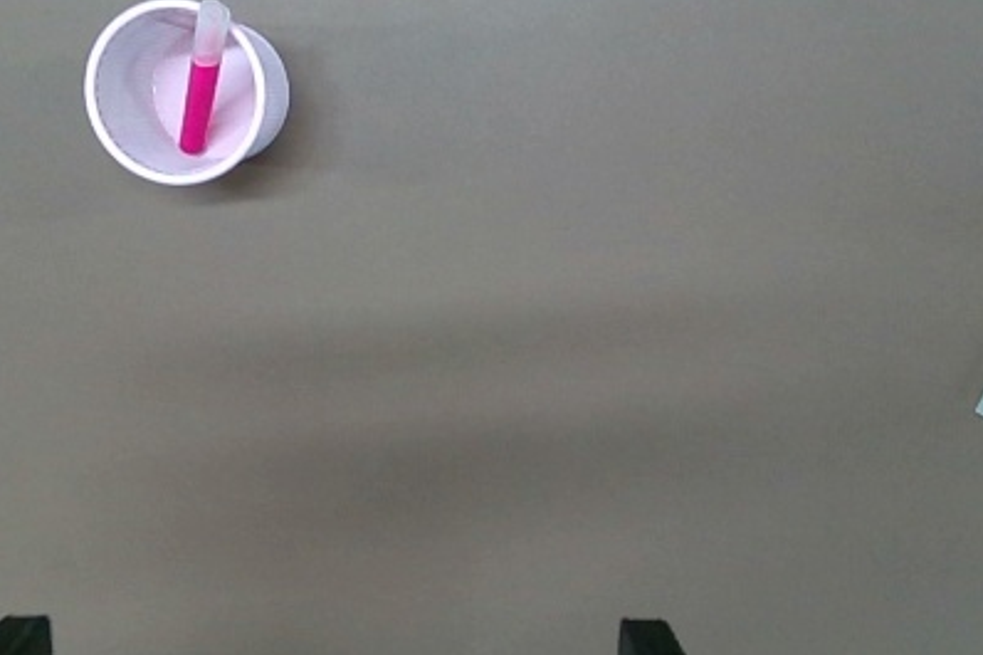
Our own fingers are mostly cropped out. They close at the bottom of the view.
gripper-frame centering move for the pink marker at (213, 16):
Left 3.0 in, up 6.2 in.
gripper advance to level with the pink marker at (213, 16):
11.7 in.
